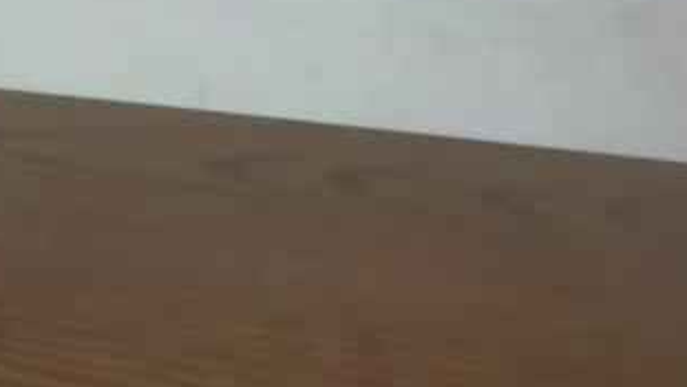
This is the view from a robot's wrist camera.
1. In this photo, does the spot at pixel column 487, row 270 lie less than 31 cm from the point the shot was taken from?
no
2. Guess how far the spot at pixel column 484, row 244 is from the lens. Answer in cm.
about 49.4 cm
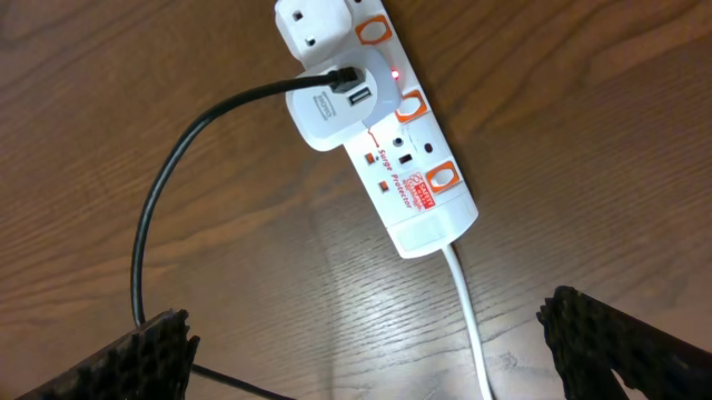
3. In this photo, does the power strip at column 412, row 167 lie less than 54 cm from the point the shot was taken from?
yes
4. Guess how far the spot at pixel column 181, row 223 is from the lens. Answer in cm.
about 32.4 cm
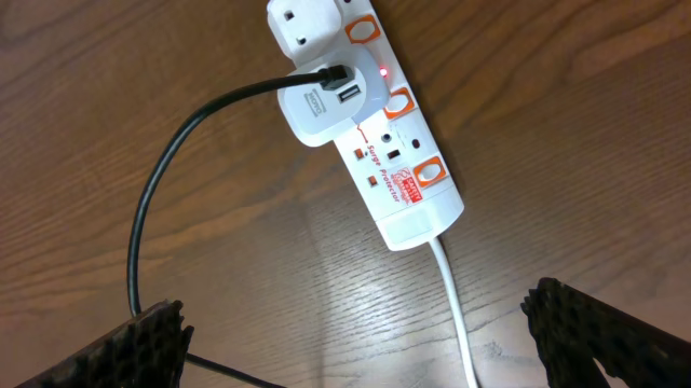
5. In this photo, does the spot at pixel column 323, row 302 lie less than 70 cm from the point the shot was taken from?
yes
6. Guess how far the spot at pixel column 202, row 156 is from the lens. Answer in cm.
about 30.4 cm
